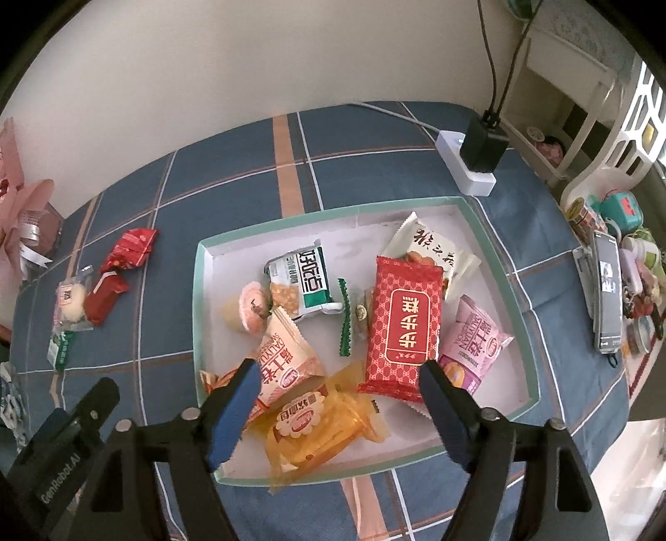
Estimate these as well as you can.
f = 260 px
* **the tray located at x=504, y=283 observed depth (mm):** 215
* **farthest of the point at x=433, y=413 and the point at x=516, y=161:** point at x=516, y=161
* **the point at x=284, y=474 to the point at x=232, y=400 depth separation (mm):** 66
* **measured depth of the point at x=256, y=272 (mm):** 247
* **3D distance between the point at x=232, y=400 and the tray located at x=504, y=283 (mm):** 248
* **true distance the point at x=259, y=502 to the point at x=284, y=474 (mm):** 69
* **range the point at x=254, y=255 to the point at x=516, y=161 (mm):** 456
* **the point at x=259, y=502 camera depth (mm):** 163
